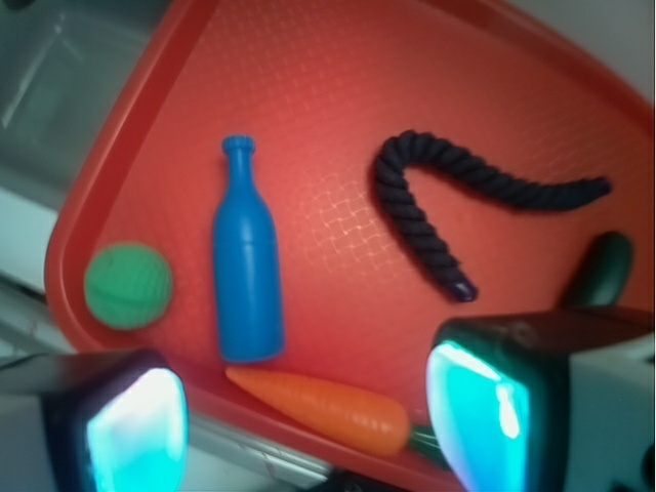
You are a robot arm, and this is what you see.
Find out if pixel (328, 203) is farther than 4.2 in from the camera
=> yep
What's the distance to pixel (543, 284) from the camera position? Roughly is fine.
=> Looks like 19 cm.
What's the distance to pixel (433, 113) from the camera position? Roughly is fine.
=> It's 19 cm away.
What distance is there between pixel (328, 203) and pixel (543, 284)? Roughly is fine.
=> About 13 cm apart.
